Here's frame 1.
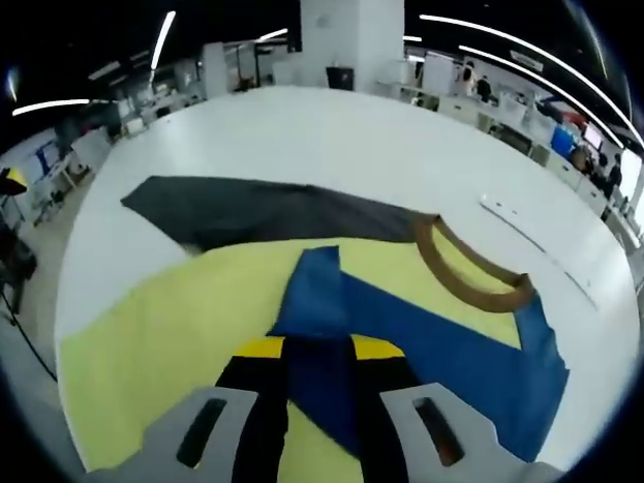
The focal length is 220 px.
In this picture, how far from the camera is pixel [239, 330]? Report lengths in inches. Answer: 5.3 inches
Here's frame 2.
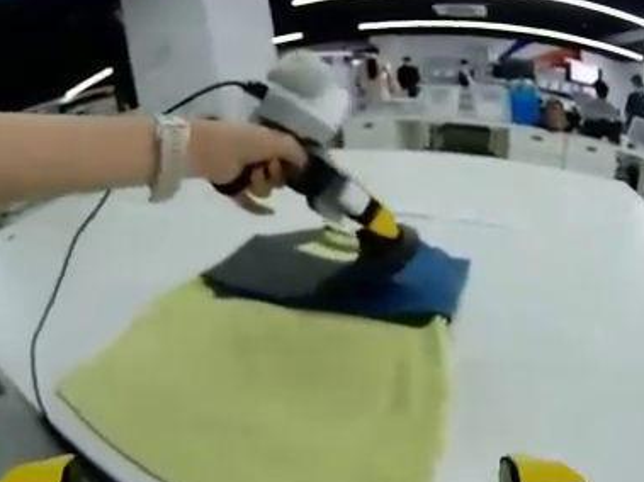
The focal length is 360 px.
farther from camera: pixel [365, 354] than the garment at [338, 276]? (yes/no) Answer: no
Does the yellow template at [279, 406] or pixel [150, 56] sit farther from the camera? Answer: pixel [150, 56]
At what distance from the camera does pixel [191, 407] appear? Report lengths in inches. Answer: 10.6 inches
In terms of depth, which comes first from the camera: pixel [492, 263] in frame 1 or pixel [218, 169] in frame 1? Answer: pixel [492, 263] in frame 1
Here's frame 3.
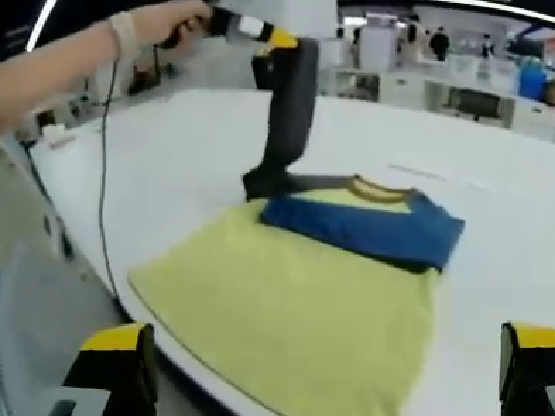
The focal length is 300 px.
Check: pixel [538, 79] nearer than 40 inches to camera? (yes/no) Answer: no
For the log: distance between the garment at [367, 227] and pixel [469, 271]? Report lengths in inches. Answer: 6.6 inches
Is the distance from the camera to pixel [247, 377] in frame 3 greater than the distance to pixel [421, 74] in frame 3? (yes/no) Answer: no
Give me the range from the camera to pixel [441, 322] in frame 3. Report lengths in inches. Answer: 11.0 inches
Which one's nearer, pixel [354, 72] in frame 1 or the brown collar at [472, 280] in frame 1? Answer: the brown collar at [472, 280] in frame 1
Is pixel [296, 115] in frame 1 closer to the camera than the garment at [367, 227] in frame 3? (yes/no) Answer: no
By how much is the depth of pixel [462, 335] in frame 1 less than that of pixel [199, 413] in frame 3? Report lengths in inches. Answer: 4.0 inches
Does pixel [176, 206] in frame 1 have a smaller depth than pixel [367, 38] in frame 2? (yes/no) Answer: yes
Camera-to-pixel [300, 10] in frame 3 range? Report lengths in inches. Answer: 104.0 inches
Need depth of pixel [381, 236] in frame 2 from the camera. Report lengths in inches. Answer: 14.2 inches
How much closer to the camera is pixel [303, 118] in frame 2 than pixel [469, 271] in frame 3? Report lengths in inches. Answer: 2.1 inches
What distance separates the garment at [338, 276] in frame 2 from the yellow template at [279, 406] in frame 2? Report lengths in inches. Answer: 8.3 inches
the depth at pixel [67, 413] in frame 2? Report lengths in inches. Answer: 10.2 inches
